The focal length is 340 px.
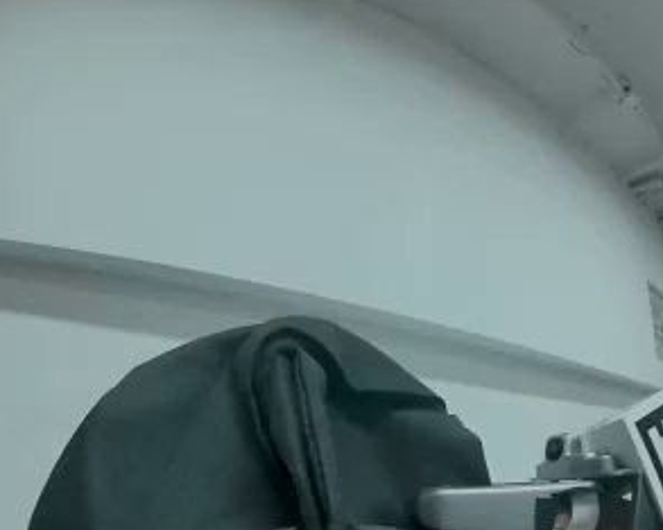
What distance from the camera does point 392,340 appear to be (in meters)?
1.213

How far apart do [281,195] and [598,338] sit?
158.9cm

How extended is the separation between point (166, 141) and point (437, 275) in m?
0.935

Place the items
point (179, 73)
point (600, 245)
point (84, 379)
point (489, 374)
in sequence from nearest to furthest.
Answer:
point (84, 379) < point (179, 73) < point (489, 374) < point (600, 245)

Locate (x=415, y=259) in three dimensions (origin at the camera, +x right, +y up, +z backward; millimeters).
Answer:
(270, 24, -1120)

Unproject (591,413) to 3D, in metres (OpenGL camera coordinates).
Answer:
(1.516, -0.744, -1.576)

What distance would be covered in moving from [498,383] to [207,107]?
1.536m

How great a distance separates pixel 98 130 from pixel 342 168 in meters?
0.756

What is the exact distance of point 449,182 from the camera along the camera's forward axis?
4.386 ft

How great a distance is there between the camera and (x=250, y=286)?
0.921 meters

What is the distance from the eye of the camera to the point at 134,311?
912mm

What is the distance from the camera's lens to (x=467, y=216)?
130.4cm

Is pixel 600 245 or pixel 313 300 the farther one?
pixel 600 245

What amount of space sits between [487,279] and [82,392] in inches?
54.12

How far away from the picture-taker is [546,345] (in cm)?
125.5

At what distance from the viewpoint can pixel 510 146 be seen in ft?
5.458

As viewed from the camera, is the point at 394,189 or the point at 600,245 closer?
the point at 394,189

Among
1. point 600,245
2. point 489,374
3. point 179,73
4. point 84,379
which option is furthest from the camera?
point 600,245

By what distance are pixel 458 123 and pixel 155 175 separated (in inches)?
50.36

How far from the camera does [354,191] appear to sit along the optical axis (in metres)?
1.130

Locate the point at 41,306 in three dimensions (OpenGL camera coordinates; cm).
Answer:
(-83.7, -7.0, -80.8)

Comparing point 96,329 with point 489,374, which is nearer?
point 96,329

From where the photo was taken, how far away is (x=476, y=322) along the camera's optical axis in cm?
113.2
